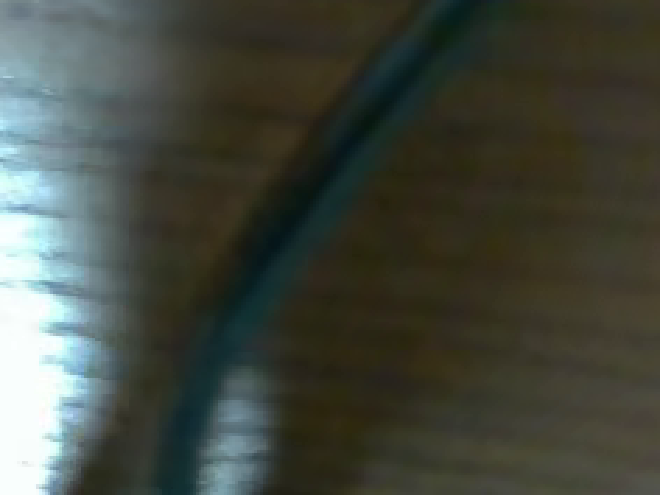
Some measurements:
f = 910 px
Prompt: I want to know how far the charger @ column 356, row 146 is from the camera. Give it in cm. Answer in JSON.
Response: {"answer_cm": 7.4}

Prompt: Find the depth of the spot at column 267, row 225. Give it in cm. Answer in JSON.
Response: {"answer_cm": 7.6}

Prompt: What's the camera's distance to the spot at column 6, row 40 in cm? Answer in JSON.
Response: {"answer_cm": 6.9}

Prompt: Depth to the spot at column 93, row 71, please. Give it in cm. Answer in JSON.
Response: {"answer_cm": 7.1}

